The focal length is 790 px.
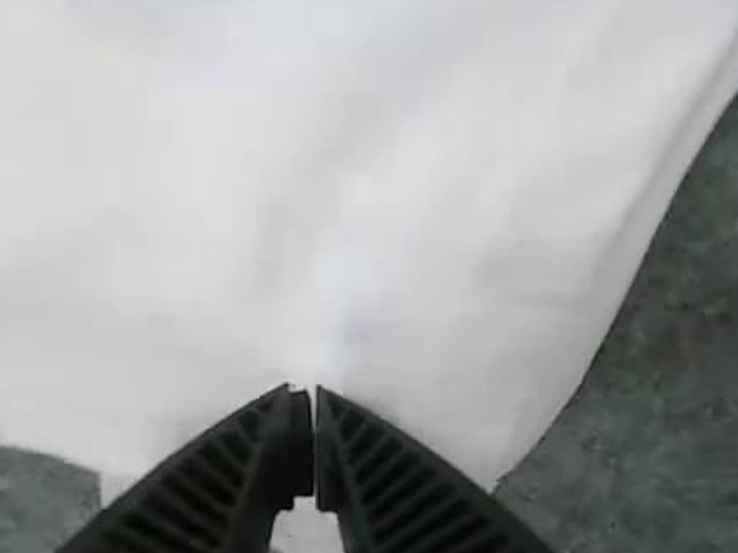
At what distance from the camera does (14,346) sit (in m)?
0.150

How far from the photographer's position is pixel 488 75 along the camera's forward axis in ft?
0.421

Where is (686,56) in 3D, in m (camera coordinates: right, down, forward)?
(0.049, -0.034, 0.125)

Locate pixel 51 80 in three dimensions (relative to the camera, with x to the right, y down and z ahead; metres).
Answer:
(-0.052, -0.032, 0.130)

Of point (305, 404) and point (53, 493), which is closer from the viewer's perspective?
point (305, 404)

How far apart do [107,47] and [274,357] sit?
0.195 ft

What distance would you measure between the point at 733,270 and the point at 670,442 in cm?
3.8

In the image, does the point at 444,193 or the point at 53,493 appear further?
the point at 53,493

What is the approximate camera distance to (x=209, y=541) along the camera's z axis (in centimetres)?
9.5

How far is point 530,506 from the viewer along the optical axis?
164mm

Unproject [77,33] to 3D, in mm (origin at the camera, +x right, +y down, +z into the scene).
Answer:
(-46, -39, 127)

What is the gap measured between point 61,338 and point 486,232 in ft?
0.266

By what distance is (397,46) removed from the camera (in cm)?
12.6

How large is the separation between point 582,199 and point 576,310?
2.1cm

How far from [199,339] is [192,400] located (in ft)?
0.042

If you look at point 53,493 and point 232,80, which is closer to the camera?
point 232,80

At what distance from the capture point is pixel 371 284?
0.138 metres

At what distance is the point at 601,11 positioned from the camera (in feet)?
0.408

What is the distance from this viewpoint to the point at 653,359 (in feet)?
0.489

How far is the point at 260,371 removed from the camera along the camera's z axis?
5.73 inches

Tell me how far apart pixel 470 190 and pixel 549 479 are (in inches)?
2.57
